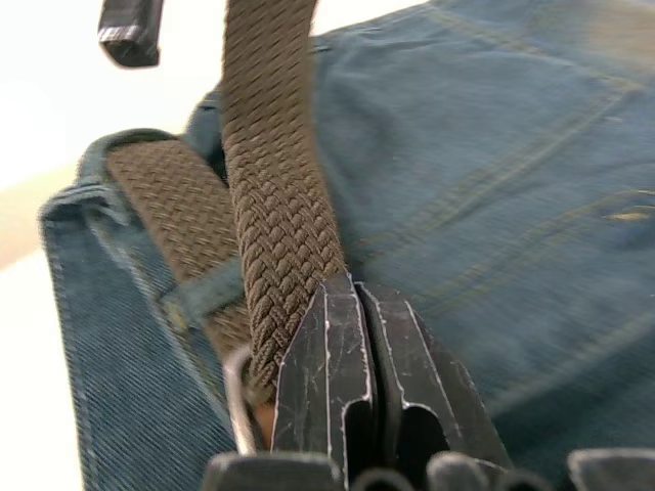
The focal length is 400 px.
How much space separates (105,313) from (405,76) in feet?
0.65

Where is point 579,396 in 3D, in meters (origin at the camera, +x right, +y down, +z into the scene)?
(0.067, 0.039, 0.108)

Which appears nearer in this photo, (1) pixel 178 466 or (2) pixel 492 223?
(1) pixel 178 466

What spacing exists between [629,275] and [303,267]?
107mm

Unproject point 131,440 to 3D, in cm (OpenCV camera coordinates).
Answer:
(-5.4, 5.2, 10.9)

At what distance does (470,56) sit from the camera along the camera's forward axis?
24.0 cm

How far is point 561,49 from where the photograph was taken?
231 mm

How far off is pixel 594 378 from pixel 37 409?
17.1cm

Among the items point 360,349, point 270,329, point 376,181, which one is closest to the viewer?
point 360,349

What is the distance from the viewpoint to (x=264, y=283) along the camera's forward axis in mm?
100

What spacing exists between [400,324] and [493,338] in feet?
0.20

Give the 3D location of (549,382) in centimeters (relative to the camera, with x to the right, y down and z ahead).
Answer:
(6.0, 3.6, 11.0)

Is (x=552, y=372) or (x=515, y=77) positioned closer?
(x=552, y=372)

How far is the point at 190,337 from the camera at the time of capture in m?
0.12

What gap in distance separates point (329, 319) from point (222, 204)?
7.3 cm

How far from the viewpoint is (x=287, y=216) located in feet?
0.37

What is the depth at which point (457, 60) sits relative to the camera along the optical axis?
0.24m

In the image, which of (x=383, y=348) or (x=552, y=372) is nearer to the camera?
(x=383, y=348)

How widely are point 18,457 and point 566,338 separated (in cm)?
16.8

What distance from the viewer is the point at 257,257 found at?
105 mm

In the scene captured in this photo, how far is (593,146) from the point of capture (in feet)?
0.58

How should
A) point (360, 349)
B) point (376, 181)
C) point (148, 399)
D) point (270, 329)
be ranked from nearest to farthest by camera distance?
point (360, 349) → point (270, 329) → point (148, 399) → point (376, 181)

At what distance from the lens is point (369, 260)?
147 mm
